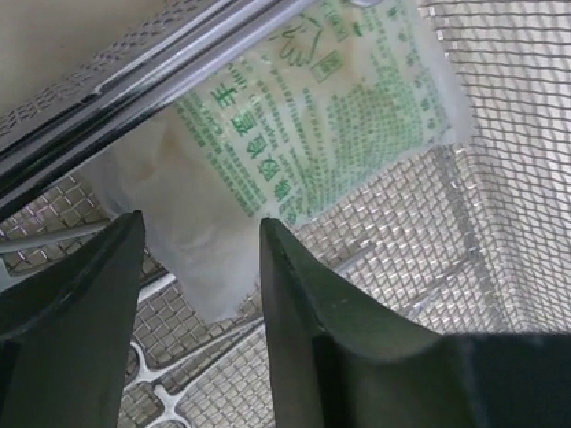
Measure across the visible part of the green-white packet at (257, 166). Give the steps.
Physical span ≈ 11.3 cm
Edge pixels: (151, 251), (431, 27)
Apparent span = √((431 − 151)² + (251 − 27)²) = 359 px
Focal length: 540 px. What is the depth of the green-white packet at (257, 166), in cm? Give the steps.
Depth = focal length × physical span ÷ apparent span = 540 × 11.3 ÷ 359 = 17.0 cm
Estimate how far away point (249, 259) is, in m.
0.16
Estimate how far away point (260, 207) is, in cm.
15.9
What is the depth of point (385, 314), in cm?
8.2
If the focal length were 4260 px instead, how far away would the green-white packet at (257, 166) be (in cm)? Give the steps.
Depth = focal length × physical span ÷ apparent span = 4260 × 11.3 ÷ 359 = 134.1 cm
